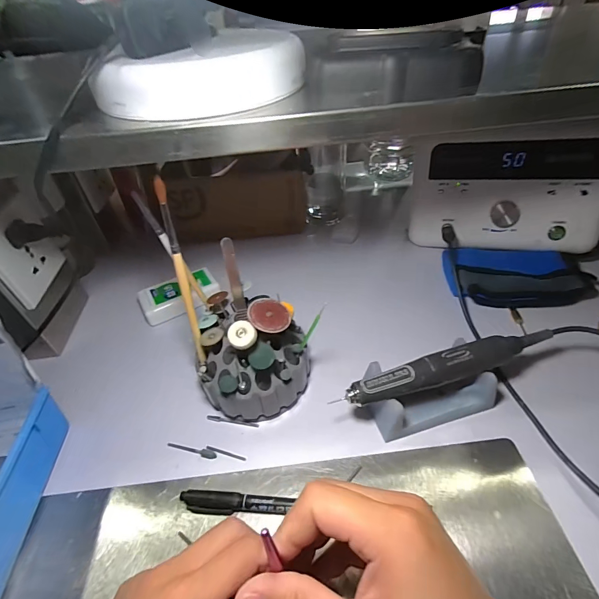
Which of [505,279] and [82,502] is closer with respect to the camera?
[82,502]

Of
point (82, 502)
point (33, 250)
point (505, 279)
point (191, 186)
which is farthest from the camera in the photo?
point (191, 186)

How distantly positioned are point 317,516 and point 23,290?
33.9cm

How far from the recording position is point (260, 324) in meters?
0.272

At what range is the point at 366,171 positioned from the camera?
694mm

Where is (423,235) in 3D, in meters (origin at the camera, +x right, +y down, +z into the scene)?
(0.170, -0.088, 0.477)

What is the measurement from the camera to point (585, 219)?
40.7 centimetres

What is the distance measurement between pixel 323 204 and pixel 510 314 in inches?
11.88

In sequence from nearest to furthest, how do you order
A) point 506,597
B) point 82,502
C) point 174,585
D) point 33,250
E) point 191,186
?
point 174,585
point 506,597
point 82,502
point 33,250
point 191,186

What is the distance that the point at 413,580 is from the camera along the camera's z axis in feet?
0.494

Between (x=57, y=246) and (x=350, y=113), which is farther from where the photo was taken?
(x=57, y=246)

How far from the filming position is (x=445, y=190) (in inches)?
17.37

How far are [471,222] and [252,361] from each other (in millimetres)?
340

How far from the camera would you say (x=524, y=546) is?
0.241m

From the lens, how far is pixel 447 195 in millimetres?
443

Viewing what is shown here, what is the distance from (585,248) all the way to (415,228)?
0.648 feet

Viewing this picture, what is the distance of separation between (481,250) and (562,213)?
0.304 feet

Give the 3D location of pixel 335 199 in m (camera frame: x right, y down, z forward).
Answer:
(0.056, -0.158, 0.546)

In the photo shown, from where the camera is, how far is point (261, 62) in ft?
0.663

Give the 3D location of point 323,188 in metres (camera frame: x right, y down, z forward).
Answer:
(0.037, -0.171, 0.536)

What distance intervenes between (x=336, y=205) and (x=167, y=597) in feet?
1.621

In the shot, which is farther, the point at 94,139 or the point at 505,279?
the point at 505,279

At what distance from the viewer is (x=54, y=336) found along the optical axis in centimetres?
38.3
